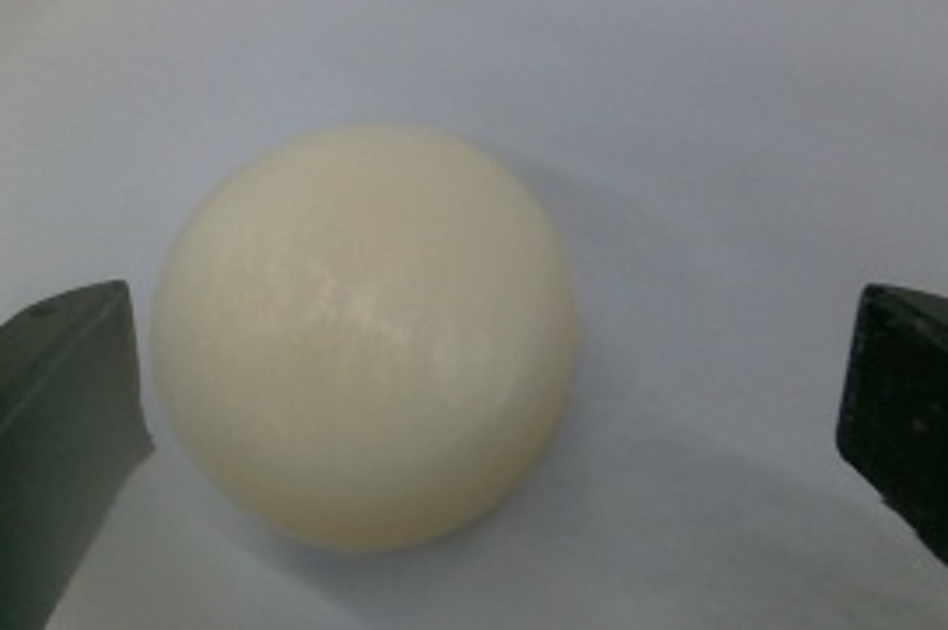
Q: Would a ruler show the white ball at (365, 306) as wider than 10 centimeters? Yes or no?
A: No.
